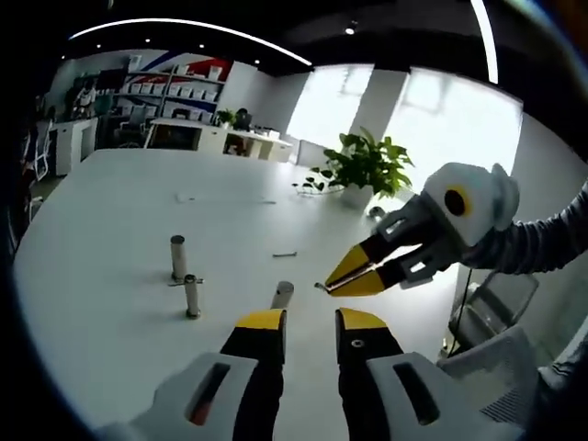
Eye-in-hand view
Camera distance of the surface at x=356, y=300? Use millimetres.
roughly 319 mm
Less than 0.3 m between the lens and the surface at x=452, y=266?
no
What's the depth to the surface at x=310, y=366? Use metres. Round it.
roughly 0.18 m
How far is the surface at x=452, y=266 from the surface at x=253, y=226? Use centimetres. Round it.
roughly 84 cm
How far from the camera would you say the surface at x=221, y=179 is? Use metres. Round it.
roughly 0.61 m
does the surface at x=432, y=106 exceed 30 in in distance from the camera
yes
